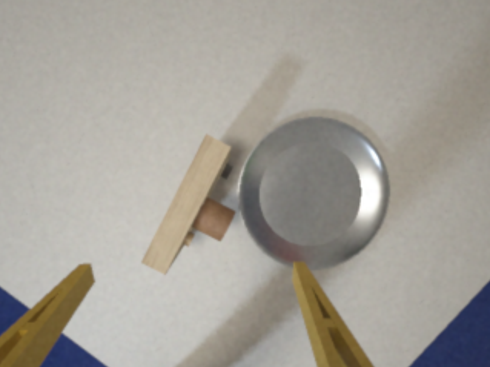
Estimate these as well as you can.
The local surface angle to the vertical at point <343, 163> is 89°.
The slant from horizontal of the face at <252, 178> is 24°.
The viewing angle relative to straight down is 3°.
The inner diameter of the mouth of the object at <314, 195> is 27 centimetres.
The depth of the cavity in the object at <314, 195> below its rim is 2 centimetres.
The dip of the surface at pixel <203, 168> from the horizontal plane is 0°.
